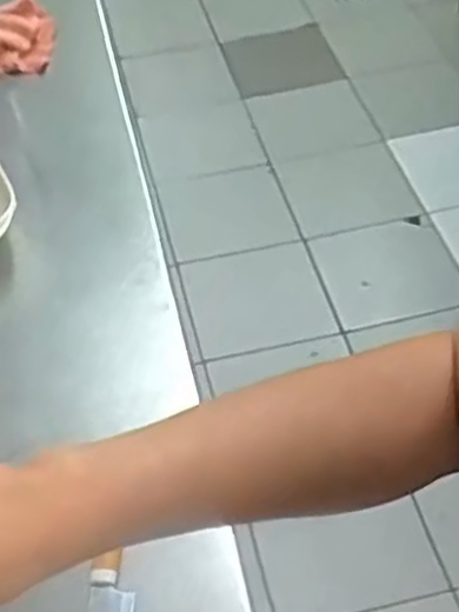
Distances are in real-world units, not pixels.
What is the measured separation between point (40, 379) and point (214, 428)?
0.327 metres

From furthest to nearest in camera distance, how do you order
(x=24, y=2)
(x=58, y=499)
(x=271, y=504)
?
1. (x=24, y=2)
2. (x=271, y=504)
3. (x=58, y=499)

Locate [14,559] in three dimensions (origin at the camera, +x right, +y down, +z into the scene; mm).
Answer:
(-76, 90, 292)

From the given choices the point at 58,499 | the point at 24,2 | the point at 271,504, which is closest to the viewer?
the point at 58,499

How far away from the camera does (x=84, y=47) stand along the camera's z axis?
92.7 cm

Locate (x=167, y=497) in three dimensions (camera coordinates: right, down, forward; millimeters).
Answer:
(-24, 74, 321)

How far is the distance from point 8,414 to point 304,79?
2098 millimetres

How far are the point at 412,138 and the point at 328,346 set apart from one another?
724 mm

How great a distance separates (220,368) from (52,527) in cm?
137.2

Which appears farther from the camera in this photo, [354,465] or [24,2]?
[24,2]

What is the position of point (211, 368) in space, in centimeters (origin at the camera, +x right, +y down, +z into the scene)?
(-3.6, 12.9, 169.8)

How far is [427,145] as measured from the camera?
2.204 metres

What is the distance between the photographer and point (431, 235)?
193.1 centimetres

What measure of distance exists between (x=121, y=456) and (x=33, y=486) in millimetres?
36

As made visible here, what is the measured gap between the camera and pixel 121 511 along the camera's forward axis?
31.4 cm

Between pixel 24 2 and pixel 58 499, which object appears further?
pixel 24 2

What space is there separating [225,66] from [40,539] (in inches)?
87.66

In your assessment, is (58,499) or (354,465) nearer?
(58,499)

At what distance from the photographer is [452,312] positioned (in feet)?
5.940

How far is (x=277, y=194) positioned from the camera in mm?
2185

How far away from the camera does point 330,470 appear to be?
35.0 cm

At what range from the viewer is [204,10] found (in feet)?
8.947

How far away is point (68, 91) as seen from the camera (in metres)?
0.915
